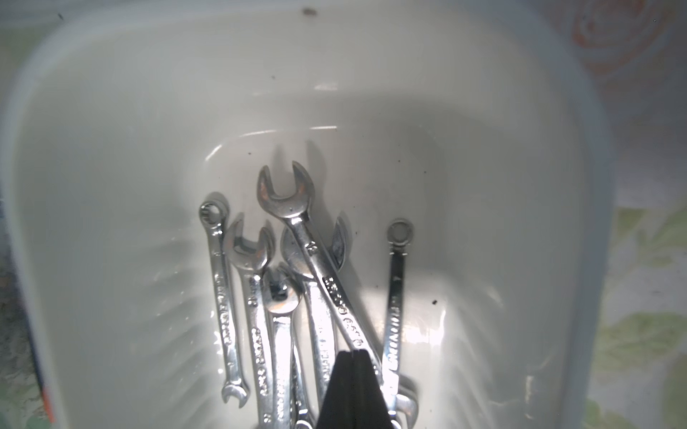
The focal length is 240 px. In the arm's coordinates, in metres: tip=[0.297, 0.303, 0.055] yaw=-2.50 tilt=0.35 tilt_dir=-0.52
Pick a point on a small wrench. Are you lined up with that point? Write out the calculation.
Small wrench: at (282, 300)
Spot straight below the gripper: (356, 313)
Offset right in the picture ≈ -0.039 m
Offset up in the picture ≈ 0.007 m
Picture right, in the arm's axes = (cos(yaw), sin(yaw)) = (cos(-2.50), sin(-2.50)) = (-0.801, -0.598)
Picture up, in the arm's axes = (-sin(yaw), cos(yaw)) = (0.598, -0.801)
Move = offset right × picture right + offset up × picture up = -0.039 × (-0.801, -0.598) + 0.007 × (0.598, -0.801) = (0.035, 0.018) m
New position = tip + move = (0.297, 0.303) + (0.035, 0.018) = (0.332, 0.321) m
Distance to move = √(0.035² + 0.018²) = 0.039 m
Lined up (within 0.02 m)? 0.039 ≥ 0.02, so no
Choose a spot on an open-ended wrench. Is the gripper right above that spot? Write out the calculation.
Open-ended wrench: at (290, 209)
Spot straight below the gripper: (356, 313)
Offset right in the picture ≈ -0.032 m
Offset up in the picture ≈ 0.052 m
Picture right, in the arm's axes = (cos(yaw), sin(yaw)) = (cos(-2.50), sin(-2.50)) = (-0.801, -0.598)
Picture up, in the arm's axes = (-sin(yaw), cos(yaw)) = (0.598, -0.801)
Move = offset right × picture right + offset up × picture up = -0.032 × (-0.801, -0.598) + 0.052 × (0.598, -0.801) = (0.057, -0.023) m
New position = tip + move = (0.297, 0.303) + (0.057, -0.023) = (0.354, 0.280) m
Distance to move = √(0.057² + (-0.023)²) = 0.061 m
Lined up (within 0.02 m)? 0.061 ≥ 0.02, so no
